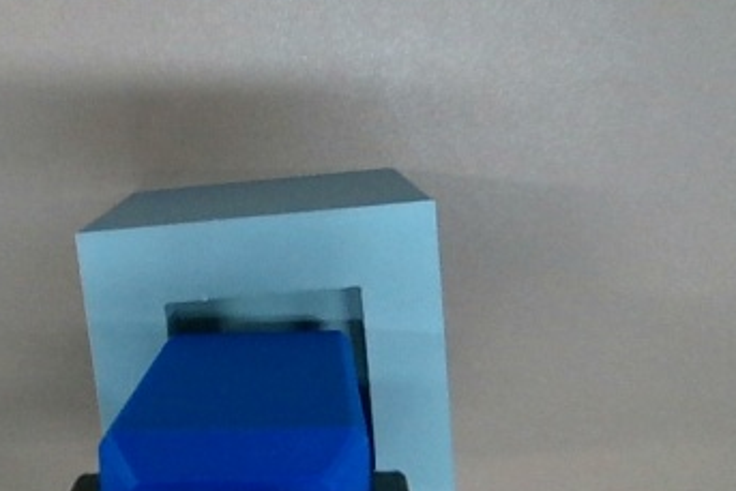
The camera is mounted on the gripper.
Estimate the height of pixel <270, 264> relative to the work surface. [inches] About 3.1 inches
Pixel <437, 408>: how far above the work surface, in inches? About 3.2 inches
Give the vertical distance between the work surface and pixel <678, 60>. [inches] About 0.0 inches
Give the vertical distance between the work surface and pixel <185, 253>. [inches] About 3.1 inches
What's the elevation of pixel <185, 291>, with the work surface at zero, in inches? About 3.1 inches
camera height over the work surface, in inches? About 11.0 inches
